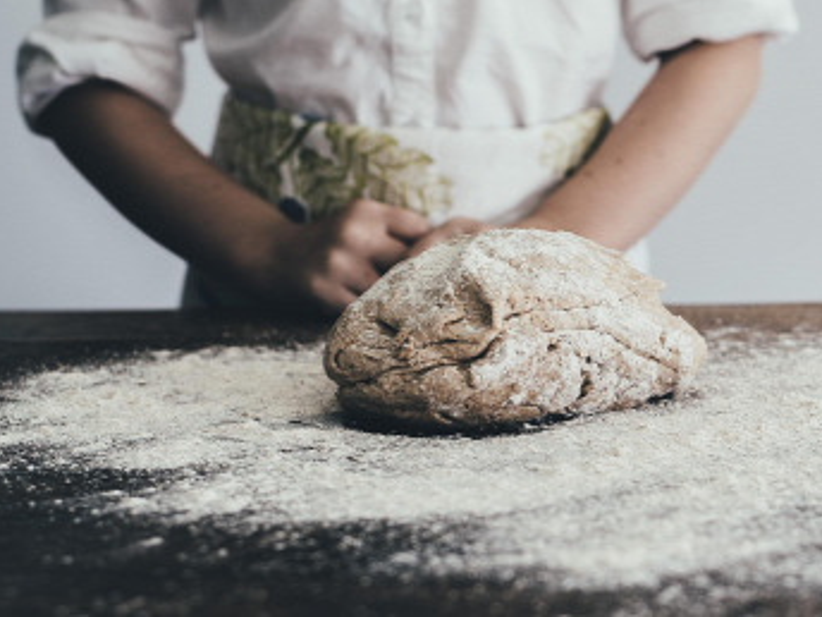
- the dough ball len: 0.22 m
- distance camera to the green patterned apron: 1.61 m
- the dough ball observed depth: 1.25 m
